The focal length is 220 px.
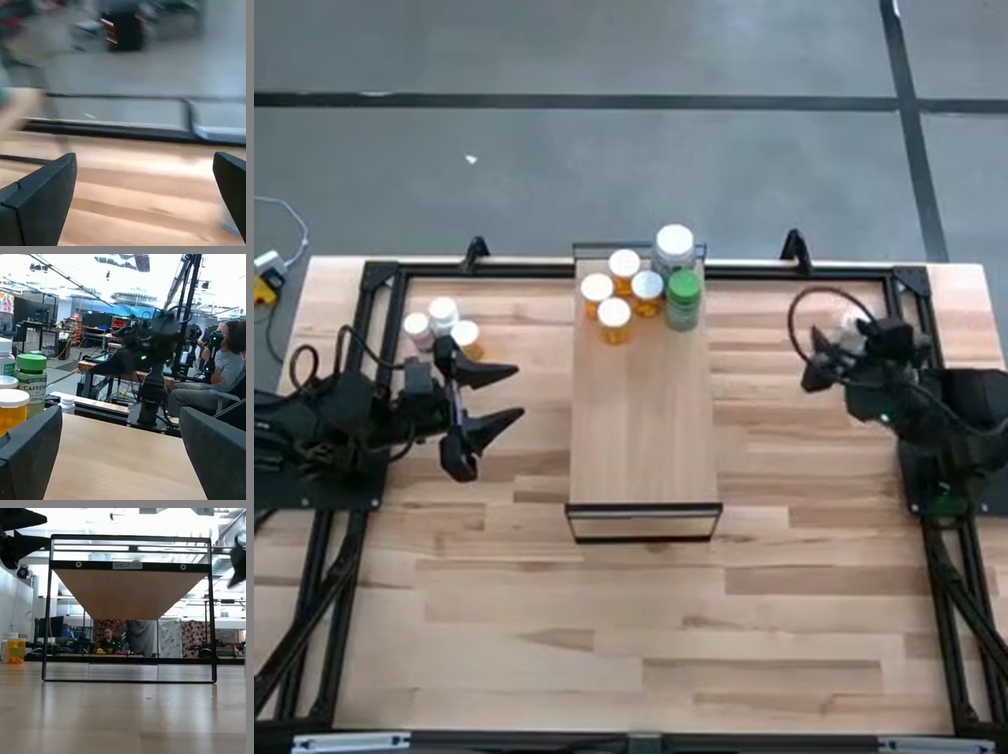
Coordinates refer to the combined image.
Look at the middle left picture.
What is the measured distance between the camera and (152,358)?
51.4 cm

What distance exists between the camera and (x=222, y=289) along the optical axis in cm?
412.7

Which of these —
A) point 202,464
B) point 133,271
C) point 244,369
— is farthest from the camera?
point 133,271

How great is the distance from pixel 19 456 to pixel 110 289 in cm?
475.8

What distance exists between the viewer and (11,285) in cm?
436.4

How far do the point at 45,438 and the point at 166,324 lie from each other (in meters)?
0.474

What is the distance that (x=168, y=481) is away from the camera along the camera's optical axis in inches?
9.86

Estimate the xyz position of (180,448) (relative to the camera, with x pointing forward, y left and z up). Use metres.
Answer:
(0.328, -0.083, -0.104)

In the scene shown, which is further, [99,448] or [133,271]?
[133,271]

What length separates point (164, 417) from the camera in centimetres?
71.9

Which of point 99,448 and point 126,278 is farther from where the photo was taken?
point 126,278

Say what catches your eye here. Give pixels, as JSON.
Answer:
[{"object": "seated person", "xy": [224, 366]}]

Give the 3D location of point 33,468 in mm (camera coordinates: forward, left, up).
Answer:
(70, 30, -30)

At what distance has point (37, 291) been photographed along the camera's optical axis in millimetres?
4380

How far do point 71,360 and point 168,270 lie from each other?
8.704 feet

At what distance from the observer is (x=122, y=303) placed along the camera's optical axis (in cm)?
449.9

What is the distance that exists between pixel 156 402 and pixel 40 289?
4.505 m

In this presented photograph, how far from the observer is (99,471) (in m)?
0.245
